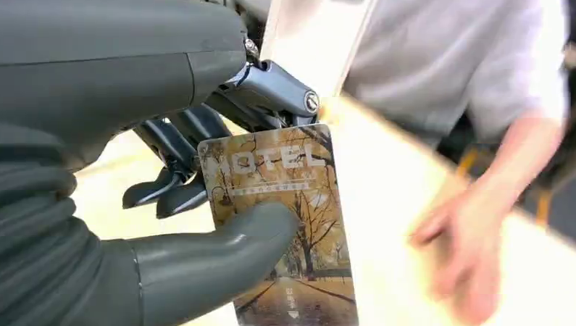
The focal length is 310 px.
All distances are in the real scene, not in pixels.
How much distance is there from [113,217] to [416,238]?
0.994 ft

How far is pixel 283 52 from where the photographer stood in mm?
353

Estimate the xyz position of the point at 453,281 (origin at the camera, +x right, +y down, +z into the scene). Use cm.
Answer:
(15.7, 11.3, 28.9)

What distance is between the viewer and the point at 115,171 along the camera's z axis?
29.5 centimetres

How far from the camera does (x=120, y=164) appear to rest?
0.30 metres

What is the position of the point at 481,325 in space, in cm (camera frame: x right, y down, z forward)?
(18.1, 15.2, 28.1)

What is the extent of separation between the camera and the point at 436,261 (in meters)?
0.33

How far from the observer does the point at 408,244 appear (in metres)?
0.34

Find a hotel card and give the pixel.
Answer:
[319, 235]

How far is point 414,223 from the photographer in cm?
36.9

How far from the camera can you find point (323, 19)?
14.00 inches

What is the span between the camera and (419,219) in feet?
1.24
